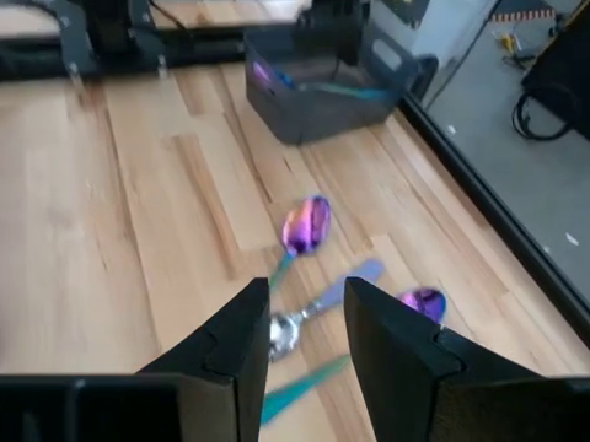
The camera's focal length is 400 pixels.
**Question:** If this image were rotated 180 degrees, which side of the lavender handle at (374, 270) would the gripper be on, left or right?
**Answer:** right

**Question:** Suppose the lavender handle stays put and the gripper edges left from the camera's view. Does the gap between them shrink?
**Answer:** no

